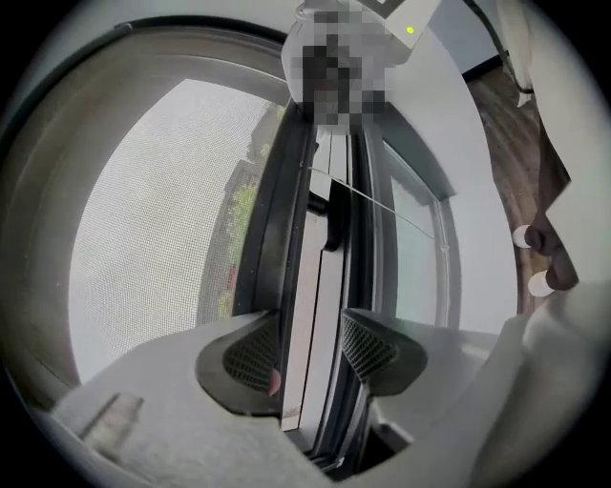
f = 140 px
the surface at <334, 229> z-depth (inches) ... 7
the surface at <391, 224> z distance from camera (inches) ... 7
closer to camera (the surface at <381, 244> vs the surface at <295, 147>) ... surface at <295, 147>
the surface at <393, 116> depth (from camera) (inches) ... 14
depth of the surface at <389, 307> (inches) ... 6
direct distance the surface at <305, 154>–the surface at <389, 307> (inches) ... 8
